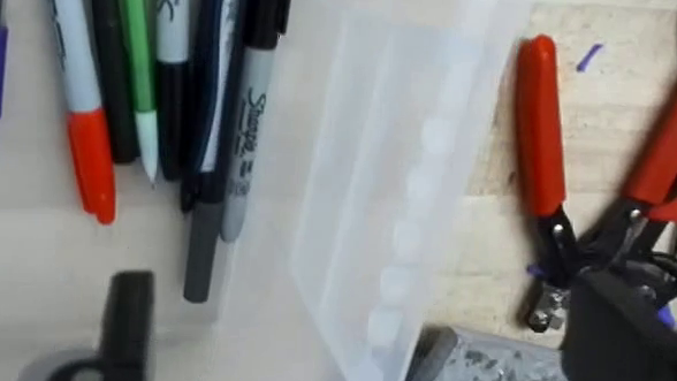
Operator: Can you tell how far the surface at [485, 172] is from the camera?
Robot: ~411 millimeters
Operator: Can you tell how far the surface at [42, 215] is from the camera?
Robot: ~322 millimeters
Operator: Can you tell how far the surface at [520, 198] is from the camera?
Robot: ~426 millimeters
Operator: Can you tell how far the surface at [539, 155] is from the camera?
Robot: ~398 millimeters
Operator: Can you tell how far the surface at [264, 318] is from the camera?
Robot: ~387 millimeters
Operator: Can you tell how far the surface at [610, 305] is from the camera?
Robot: ~155 millimeters
